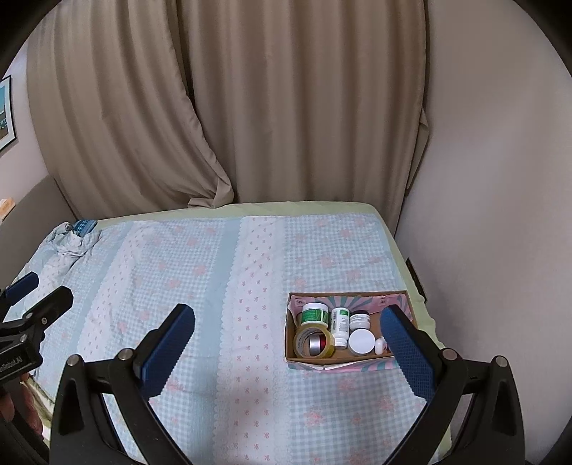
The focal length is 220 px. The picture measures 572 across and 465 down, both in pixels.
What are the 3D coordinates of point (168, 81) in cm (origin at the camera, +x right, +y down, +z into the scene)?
(-45.6, -63.1, 58.0)

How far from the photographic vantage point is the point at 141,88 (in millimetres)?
597

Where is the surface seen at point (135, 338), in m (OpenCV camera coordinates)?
(-0.469, 0.295, 0.517)

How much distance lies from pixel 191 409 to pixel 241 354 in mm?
209

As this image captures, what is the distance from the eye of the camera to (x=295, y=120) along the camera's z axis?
760 mm

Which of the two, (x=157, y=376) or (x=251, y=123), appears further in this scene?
(x=251, y=123)

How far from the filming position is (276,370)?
479 millimetres

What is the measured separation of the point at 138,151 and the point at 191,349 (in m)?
0.924

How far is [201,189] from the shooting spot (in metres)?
0.963

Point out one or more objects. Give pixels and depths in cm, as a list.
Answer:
- bed (250, 272): 70.4 cm
- white round lid (361, 342): 47.4 cm
- small dark-lidded jar (359, 318): 51.2 cm
- green-labelled jar (314, 313): 51.6 cm
- open cardboard box (291, 343): 47.7 cm
- yellow tape roll (314, 342): 48.2 cm

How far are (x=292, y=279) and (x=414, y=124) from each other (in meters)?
0.758

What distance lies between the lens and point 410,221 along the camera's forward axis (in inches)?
35.62

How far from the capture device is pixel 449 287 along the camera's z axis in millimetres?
612

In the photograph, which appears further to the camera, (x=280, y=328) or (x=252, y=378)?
(x=280, y=328)

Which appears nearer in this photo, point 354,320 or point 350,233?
point 354,320

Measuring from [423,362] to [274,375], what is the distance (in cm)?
49.9

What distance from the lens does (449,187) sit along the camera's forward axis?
595mm

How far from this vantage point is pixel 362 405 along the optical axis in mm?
384
